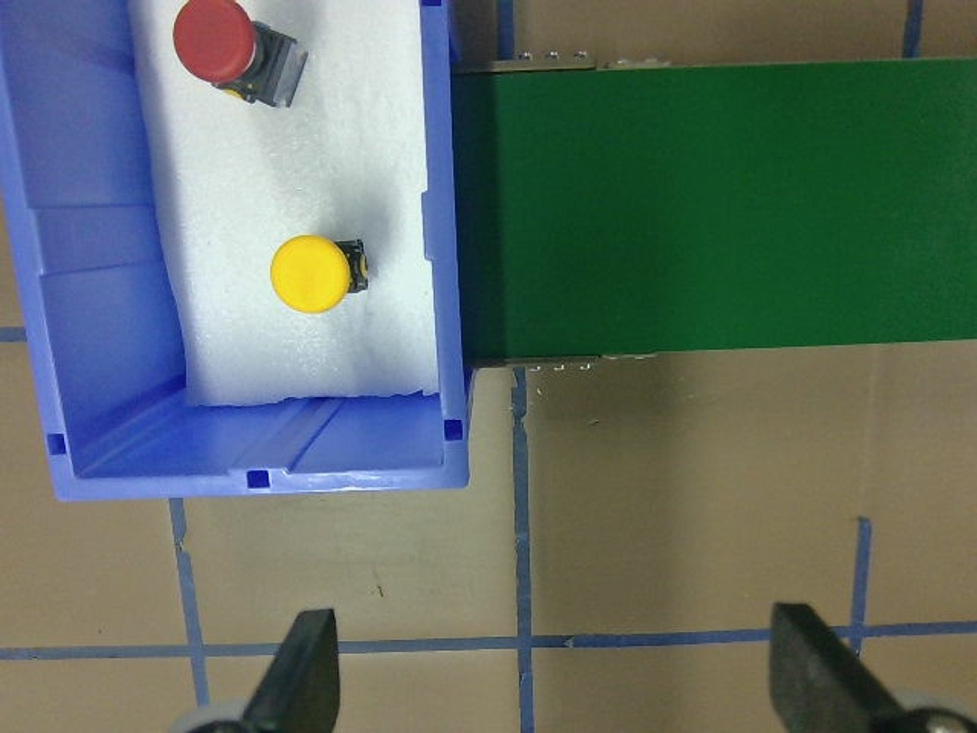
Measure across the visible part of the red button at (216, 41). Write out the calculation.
Real size ≈ 3.7 cm
Endpoints: (174, 41), (255, 41)
Apparent size = 255 - 174 = 81 px
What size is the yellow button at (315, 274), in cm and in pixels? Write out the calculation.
Real size ≈ 3.9 cm
Endpoints: (270, 274), (350, 274)
Apparent size = 350 - 270 = 80 px
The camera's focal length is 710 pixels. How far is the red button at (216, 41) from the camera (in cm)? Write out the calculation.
Distance from the camera = focal length * real size / apparent size = 710 * 3.7 / 81 = 32.4 cm
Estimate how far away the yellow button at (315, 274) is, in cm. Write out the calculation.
Distance from the camera = focal length * real size / apparent size = 710 * 3.9 / 80 = 34.6 cm
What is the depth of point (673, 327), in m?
0.40
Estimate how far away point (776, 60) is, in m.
0.43
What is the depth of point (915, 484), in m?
0.49
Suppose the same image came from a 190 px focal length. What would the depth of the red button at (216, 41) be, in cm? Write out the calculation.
Distance from the camera = focal length * real size / apparent size = 190 * 3.7 / 81 = 8.7 cm
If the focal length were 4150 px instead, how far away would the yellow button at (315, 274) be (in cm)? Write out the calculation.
Distance from the camera = focal length * real size / apparent size = 4150 * 3.9 / 80 = 202.3 cm
